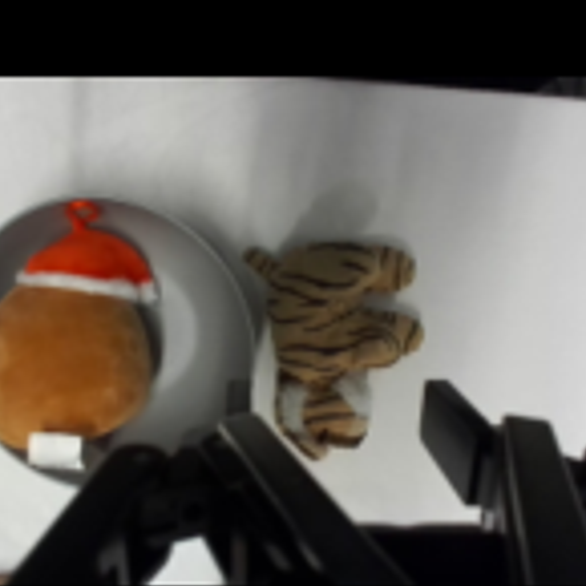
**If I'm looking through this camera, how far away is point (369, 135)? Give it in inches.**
12.7 inches

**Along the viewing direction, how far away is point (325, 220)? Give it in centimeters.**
32.8 centimeters

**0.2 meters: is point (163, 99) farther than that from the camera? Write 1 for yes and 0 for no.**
1

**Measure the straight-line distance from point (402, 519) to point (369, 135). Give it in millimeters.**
272 millimeters

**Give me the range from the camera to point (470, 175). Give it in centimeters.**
33.0 centimeters

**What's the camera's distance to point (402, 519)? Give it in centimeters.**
36.0 centimeters

